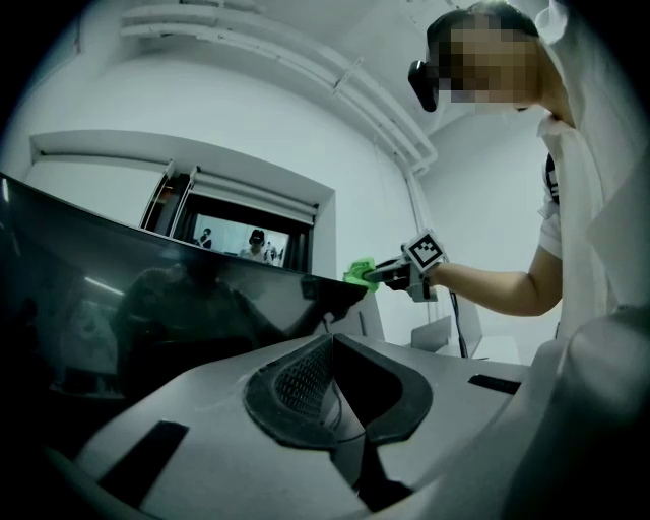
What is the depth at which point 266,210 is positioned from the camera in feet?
2.543

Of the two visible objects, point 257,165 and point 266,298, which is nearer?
point 266,298

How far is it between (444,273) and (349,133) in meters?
1.487

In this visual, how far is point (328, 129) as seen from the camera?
991 mm

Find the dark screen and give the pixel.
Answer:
(151, 305)

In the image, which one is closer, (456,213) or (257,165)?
(257,165)

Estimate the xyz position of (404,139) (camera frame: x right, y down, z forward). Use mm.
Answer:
(808, -1278, 1294)

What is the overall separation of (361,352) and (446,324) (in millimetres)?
1451

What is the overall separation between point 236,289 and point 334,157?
41.69 inches

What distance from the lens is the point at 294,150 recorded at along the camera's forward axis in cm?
71.7

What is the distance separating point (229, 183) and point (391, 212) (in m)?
1.139

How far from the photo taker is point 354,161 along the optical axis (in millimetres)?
1050

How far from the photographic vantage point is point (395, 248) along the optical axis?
106.2 cm

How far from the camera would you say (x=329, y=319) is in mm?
214

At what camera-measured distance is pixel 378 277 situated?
0.353 m

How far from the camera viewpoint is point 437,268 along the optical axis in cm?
29.1

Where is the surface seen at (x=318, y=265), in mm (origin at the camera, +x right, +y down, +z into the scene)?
(-56, 34, 819)

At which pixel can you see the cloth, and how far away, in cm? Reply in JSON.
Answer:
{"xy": [356, 272], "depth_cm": 39.3}

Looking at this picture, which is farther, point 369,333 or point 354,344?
point 369,333
